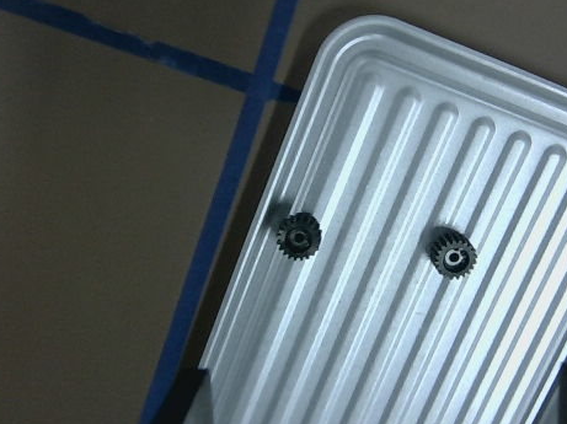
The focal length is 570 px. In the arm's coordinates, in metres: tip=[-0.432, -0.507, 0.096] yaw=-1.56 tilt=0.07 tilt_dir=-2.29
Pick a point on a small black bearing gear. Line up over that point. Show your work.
Small black bearing gear: at (297, 234)
Where the gripper would land: (353, 262)
Gap right in the image ≈ -0.025 m
Gap up in the image ≈ 0.016 m
Image right, in the arm's axes = (cos(yaw), sin(yaw)) = (cos(-1.56), sin(-1.56)) = (0.011, -1.000)
Image up, in the arm's axes = (-sin(yaw), cos(yaw)) = (1.000, 0.011)
Move = gap right · image right + gap up · image up = -0.025 · (0.011, -1.000) + 0.016 · (1.000, 0.011) = (0.016, 0.025) m
Goal = tip + move = (-0.432, -0.507) + (0.016, 0.025) = (-0.416, -0.482) m
Length of the move = √(0.016² + 0.025²) = 0.030 m
Lined up before moving (within 0.02 m)? 0.030 ≥ 0.02, so no
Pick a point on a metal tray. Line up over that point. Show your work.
Metal tray: at (349, 357)
Where the gripper would land: (353, 262)
Gap right in the image ≈ -0.003 m
Gap up in the image ≈ -0.049 m
Image right, in the arm's axes = (cos(yaw), sin(yaw)) = (cos(-1.56), sin(-1.56)) = (0.011, -1.000)
Image up, in the arm's axes = (-sin(yaw), cos(yaw)) = (1.000, 0.011)
Move = gap right · image right + gap up · image up = -0.003 · (0.011, -1.000) + (-0.049) · (1.000, 0.011) = (-0.049, 0.002) m
Goal = tip + move = (-0.432, -0.507) + (-0.049, 0.002) = (-0.481, -0.505) m
Length of the move = √((-0.049)² + 0.002²) = 0.049 m
Lined up before moving (within 0.02 m)? 0.049 ≥ 0.02, so no
